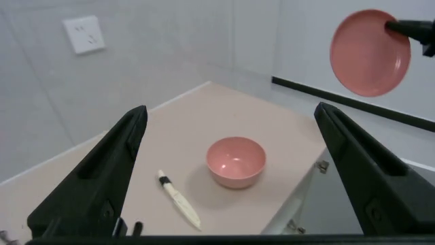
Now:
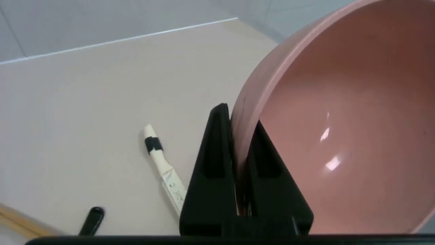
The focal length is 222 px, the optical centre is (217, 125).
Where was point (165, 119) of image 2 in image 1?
[169, 164]
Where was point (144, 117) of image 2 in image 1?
[156, 165]
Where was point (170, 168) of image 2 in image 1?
[177, 192]
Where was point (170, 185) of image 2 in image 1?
[179, 201]
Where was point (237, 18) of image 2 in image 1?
[211, 82]
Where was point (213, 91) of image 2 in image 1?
[199, 138]
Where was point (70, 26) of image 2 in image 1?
[98, 119]
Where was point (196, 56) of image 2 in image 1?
[184, 116]
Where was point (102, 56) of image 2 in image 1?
hidden
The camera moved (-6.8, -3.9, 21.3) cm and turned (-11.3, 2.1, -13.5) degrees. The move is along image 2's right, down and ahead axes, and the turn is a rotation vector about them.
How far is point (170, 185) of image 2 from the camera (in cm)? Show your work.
Match in image 1: (179, 201)
Lens distortion: small
Without the rotation = (179, 201) rotated by (11.3, -2.1, 13.5) degrees = (161, 144)
Disparity in y = 144 − 185 = -41 px
Pixels from centre = 144 − 125 = 19 px
Depth = (focal length × move down − pixels from centre × move ahead) / disparity = (222 × (-3.9) − 19 × 21.3) / (-41) = (-865.8 − 404.7) / (-41) = -1270.5 / (-41) = 31.0 cm
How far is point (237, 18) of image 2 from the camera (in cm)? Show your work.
Match in image 1: (211, 82)
Lens distortion: small
Without the rotation = (211, 82) rotated by (11.3, -2.1, 13.5) degrees = (218, 33)
Disparity in x = 218 − 237 = -19 px
Pixels from centre = 218 − 217 = 1 px
Depth = (focal length × move right − pixels from centre × move ahead) / disparity = (222 × (-6.8) − 1 × 21.3) / (-19) = (-1509.6 − 21.3) / (-19) = -1530.9 / (-19) = 80.6 cm
